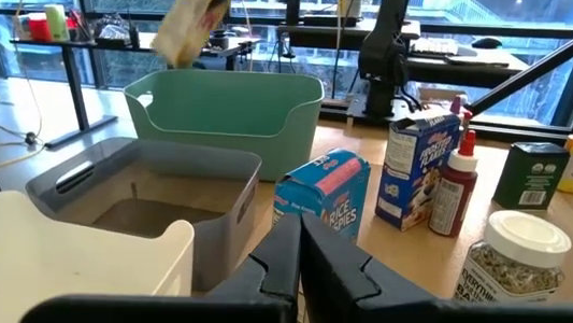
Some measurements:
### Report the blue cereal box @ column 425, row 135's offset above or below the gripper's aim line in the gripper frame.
down 34 mm

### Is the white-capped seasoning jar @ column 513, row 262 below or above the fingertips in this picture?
below

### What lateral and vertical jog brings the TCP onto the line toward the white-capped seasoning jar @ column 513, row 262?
right 146 mm, then down 74 mm

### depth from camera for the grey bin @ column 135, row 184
445 mm

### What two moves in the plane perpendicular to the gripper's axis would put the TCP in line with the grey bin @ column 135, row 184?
left 176 mm, then down 117 mm

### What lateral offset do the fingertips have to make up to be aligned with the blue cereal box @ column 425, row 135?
right 152 mm

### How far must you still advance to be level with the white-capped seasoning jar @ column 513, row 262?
87 mm

